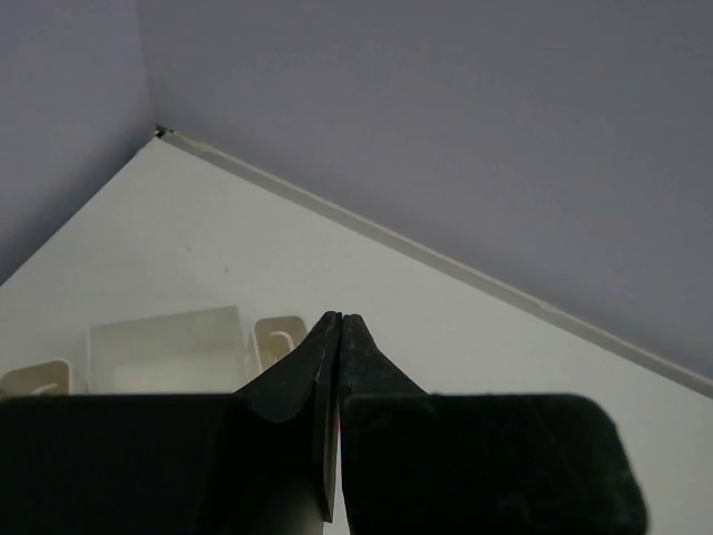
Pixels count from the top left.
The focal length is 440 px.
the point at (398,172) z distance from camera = 0.54 metres
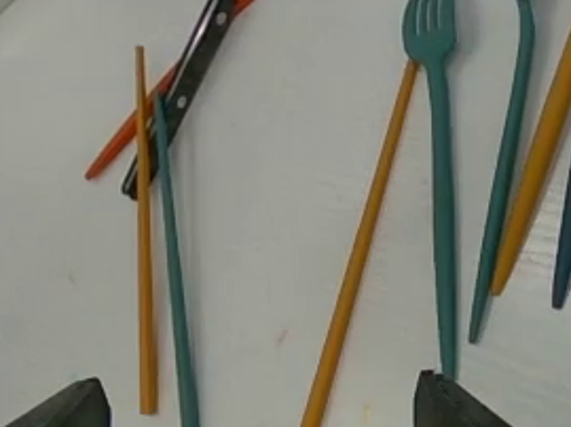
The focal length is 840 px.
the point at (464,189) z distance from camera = 0.33 metres
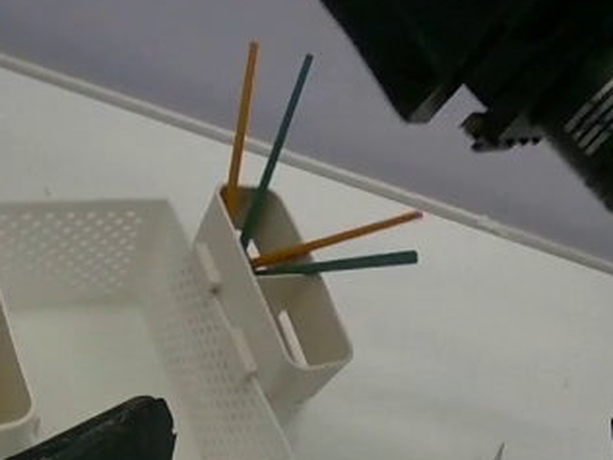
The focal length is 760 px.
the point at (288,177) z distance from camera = 0.74 metres
